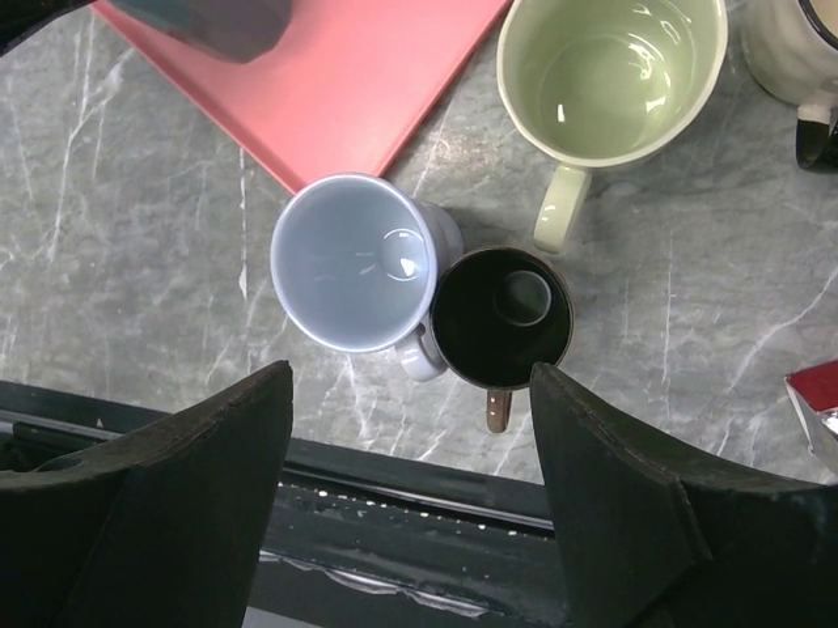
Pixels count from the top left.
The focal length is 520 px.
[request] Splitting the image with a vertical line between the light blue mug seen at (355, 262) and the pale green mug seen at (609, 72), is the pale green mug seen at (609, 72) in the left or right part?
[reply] Right
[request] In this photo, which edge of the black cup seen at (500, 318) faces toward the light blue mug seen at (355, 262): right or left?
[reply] Left
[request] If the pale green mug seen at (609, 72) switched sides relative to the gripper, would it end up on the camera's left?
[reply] Yes
